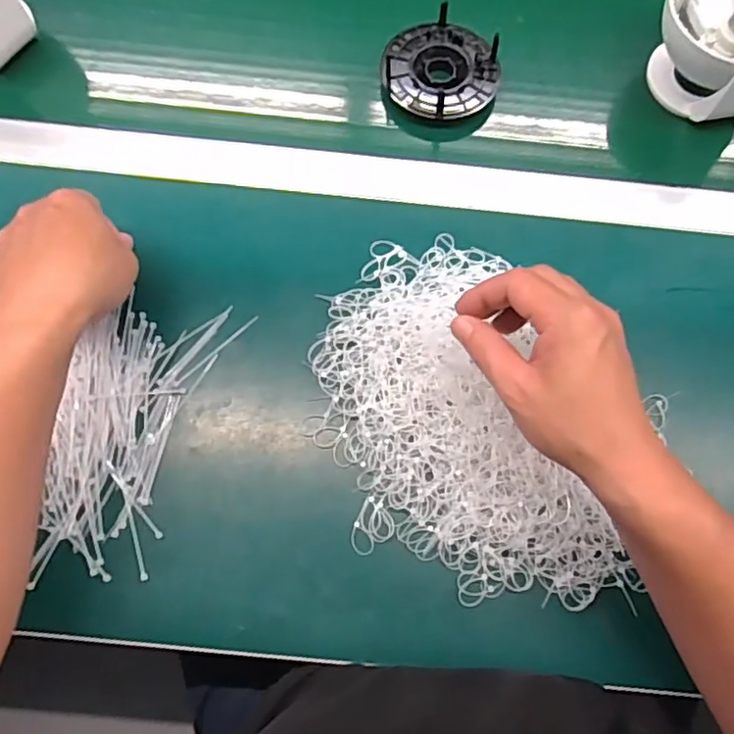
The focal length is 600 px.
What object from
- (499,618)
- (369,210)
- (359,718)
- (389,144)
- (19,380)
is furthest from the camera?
(389,144)

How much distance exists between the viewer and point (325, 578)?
407 mm

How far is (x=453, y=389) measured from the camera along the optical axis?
0.41 m

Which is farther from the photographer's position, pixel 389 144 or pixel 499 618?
pixel 389 144

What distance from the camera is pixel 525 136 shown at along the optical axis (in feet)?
1.65

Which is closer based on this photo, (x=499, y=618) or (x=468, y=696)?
(x=468, y=696)

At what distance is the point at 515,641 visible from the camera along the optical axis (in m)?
0.39

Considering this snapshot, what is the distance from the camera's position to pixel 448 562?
0.40m

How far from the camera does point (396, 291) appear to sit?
449 mm

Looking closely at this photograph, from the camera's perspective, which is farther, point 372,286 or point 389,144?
point 389,144

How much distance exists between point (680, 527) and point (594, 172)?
323mm

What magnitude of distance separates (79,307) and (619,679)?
1.344 feet

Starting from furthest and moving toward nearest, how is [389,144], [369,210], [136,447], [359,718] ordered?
[389,144], [369,210], [136,447], [359,718]

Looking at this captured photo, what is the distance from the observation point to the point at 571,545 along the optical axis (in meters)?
0.39

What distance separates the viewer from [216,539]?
1.364 feet

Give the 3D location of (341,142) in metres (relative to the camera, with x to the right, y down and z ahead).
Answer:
(-0.022, -0.201, 0.537)

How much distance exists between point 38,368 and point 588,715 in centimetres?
36.0

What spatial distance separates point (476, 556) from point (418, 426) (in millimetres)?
95

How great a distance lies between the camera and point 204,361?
45.3 cm

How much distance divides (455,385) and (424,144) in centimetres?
24.7

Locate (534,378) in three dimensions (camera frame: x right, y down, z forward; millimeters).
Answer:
(88, 6, 305)

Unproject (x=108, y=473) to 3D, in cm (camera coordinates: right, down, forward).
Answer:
(-17.6, 7.3, 42.6)

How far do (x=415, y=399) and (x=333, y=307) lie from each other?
9.8cm
